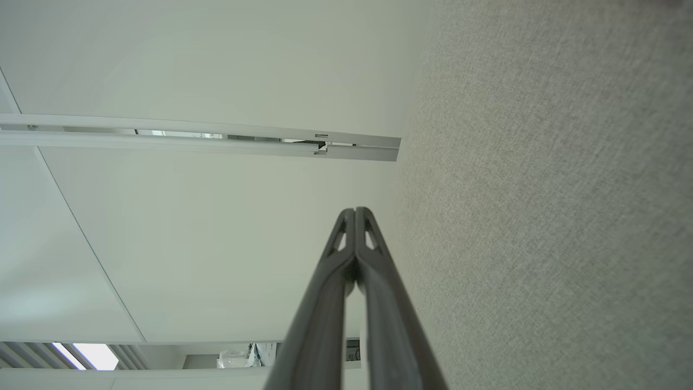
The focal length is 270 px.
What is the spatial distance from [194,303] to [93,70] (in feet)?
2.95

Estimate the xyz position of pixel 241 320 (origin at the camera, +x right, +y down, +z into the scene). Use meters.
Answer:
(-0.467, 0.567, 1.191)

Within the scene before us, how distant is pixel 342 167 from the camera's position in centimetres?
81.0

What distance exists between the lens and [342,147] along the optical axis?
30.44 inches

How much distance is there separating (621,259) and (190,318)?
1.42 meters

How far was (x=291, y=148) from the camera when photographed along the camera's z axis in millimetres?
762

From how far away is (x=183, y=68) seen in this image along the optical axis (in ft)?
2.06

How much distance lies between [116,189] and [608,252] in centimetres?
105.9

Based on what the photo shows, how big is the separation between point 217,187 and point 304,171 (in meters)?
0.27

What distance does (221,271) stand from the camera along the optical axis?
3.323 ft

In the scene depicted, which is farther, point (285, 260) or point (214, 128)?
point (285, 260)

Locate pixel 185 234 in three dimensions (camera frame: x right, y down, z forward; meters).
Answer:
(-0.545, 0.139, 0.905)

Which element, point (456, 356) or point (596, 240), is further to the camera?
point (456, 356)

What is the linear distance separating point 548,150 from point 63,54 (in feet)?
3.07

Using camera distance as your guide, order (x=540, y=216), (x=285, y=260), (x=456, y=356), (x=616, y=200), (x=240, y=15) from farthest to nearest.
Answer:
(x=285, y=260), (x=240, y=15), (x=456, y=356), (x=540, y=216), (x=616, y=200)

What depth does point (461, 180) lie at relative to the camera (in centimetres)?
23.4

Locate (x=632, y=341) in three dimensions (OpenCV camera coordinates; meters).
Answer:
(0.125, 0.065, 0.110)

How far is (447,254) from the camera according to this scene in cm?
25.0

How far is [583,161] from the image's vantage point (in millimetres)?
132

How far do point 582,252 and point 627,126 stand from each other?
6.2 cm

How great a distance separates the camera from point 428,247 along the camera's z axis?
0.948 ft

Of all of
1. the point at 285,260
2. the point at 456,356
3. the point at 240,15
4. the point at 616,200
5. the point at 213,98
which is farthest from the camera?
the point at 285,260

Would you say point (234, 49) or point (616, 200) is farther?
point (234, 49)
